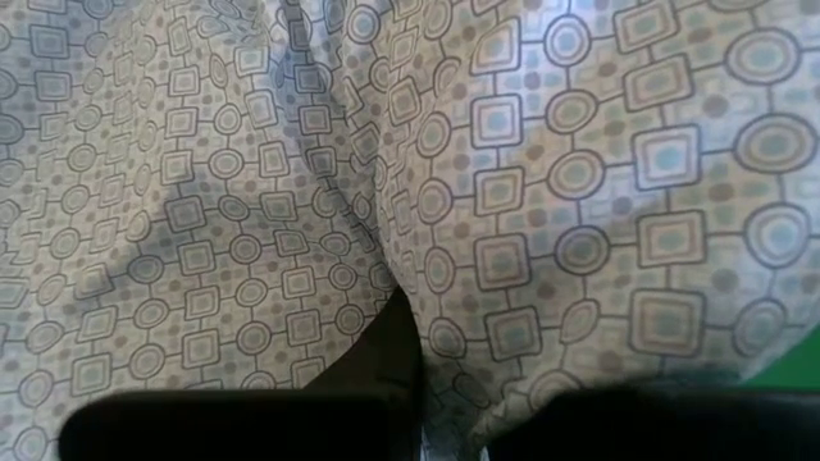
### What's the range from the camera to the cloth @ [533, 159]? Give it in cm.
It's roughly 6.8cm from the lens.

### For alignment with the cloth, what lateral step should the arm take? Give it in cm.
Maybe 1.0cm right.

